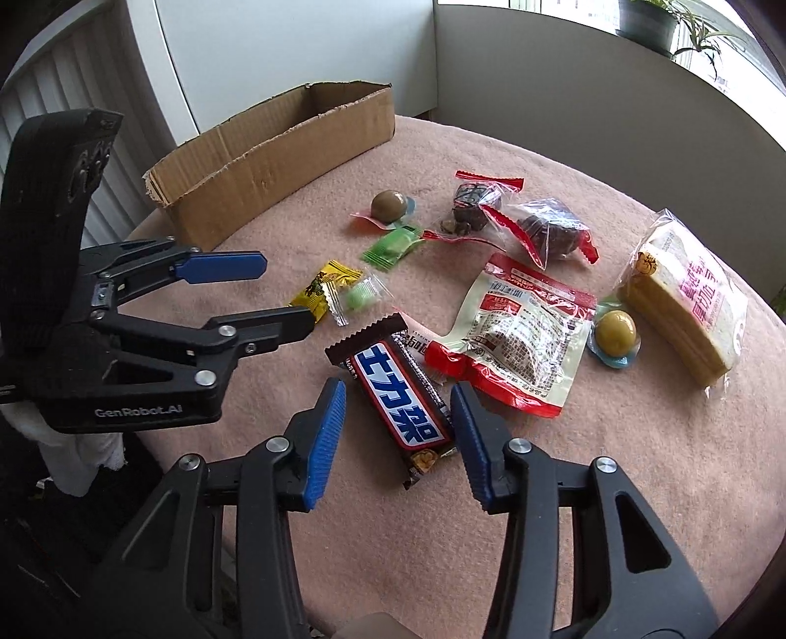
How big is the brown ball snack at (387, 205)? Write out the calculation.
Real size ≈ 2.5 cm
Edges: (373, 198), (404, 214)
Size in pixels = √((404 - 373)² + (214 - 198)²) = 35 px
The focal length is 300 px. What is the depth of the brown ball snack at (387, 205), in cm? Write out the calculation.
Depth = focal length · real size / size in pixels = 300 · 2.5 / 35 = 21.4 cm
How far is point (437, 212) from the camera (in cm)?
21.7
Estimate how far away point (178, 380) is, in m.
0.07
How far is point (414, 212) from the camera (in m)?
0.22
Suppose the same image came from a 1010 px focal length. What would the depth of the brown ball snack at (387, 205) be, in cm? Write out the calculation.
Depth = focal length · real size / size in pixels = 1010 · 2.5 / 35 = 72.1 cm
